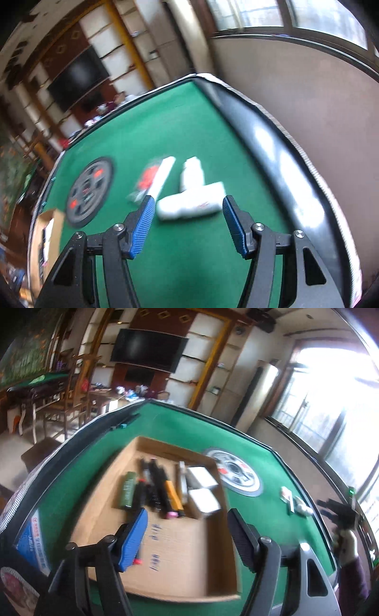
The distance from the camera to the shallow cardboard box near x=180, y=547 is 7.4 inches.
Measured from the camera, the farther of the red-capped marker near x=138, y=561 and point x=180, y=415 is point x=180, y=415.
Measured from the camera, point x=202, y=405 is 90.1 inches away.
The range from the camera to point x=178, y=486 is 11.0 inches.
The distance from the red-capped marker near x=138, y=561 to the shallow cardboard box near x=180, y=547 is 2.6 inches.
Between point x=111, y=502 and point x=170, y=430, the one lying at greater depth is point x=170, y=430.
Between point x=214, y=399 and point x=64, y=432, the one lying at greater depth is point x=214, y=399.
